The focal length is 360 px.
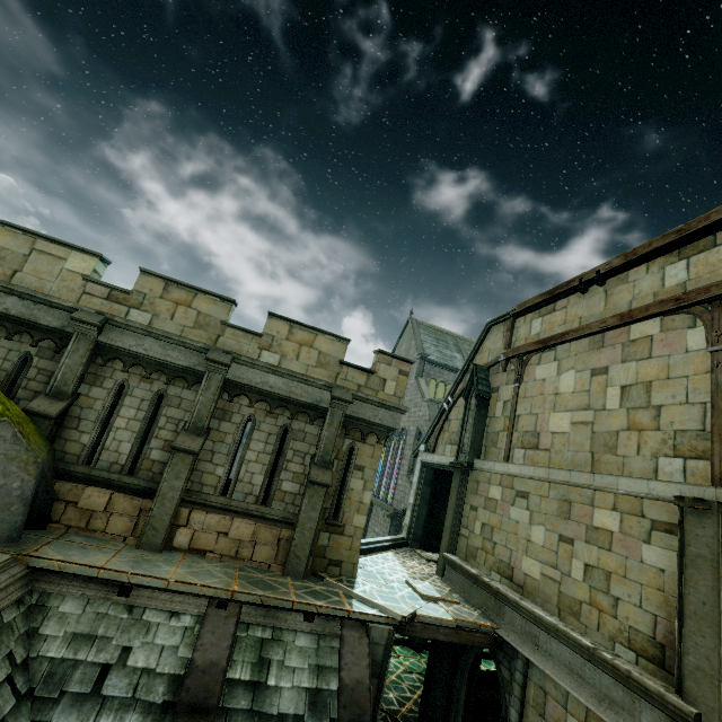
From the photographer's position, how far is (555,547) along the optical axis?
8914 mm

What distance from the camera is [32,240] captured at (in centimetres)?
924

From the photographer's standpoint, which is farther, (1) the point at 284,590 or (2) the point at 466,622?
(2) the point at 466,622

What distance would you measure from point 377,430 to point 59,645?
7962 millimetres

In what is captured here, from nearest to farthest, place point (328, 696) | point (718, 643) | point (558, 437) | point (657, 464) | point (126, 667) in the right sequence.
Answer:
point (718, 643), point (126, 667), point (328, 696), point (657, 464), point (558, 437)

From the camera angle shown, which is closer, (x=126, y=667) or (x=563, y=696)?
(x=126, y=667)

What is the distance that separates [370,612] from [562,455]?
21.1 ft

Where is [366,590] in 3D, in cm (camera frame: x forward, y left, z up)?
(930, -13, -592)

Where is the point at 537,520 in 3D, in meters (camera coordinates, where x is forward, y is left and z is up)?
(9.69, -4.74, -4.28)

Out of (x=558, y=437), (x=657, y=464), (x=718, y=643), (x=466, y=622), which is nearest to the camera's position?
(x=718, y=643)

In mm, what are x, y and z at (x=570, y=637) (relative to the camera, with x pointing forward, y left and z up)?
(7398, -4289, -5676)

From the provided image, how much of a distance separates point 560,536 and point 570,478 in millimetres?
1417

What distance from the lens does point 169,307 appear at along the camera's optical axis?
9.87 meters

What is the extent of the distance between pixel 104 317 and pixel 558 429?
497 inches

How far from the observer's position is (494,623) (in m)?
9.42

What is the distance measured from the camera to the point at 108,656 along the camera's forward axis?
6414mm

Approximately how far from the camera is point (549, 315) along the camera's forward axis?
1224cm

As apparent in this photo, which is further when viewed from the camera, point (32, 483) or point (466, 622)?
point (466, 622)

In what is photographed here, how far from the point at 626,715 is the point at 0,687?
1007 cm

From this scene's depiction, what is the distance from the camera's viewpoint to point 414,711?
12422 mm

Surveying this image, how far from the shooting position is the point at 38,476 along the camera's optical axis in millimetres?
7668

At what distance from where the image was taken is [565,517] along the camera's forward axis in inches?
351

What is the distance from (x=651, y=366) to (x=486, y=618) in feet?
25.1
